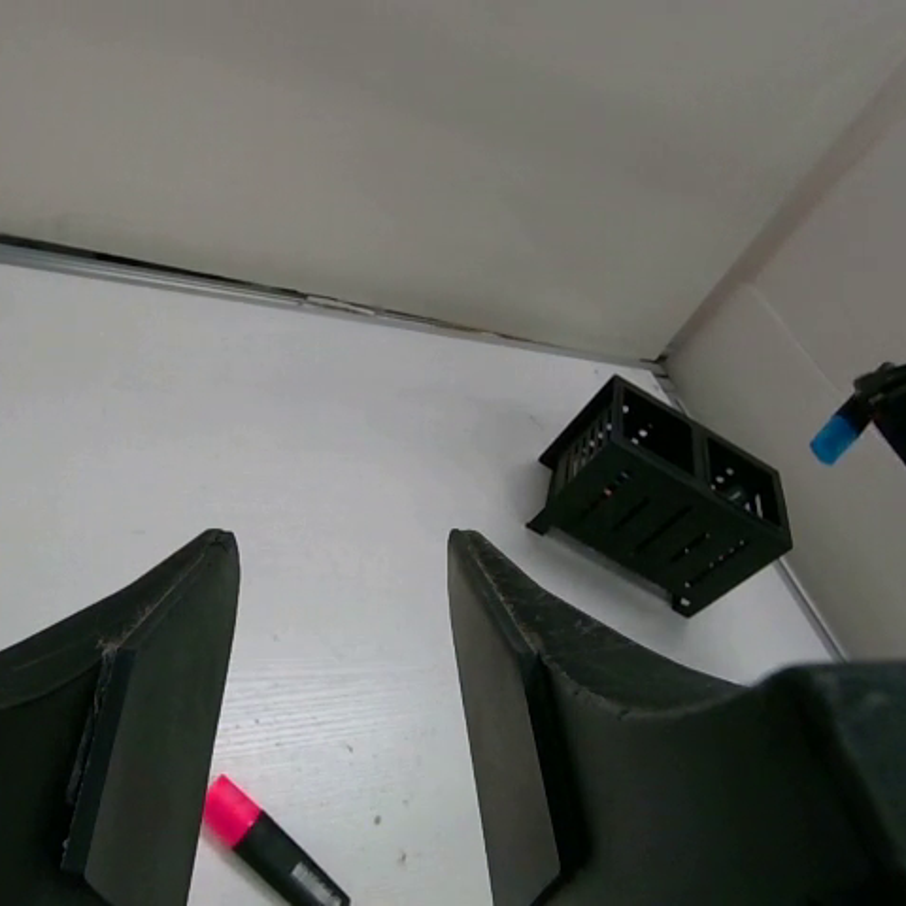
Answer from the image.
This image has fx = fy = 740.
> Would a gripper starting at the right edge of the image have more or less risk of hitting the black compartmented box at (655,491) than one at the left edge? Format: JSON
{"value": "more"}
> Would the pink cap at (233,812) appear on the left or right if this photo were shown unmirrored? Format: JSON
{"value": "left"}
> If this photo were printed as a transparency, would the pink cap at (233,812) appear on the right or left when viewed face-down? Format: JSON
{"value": "right"}
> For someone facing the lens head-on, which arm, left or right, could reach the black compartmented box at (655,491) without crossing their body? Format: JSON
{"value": "left"}
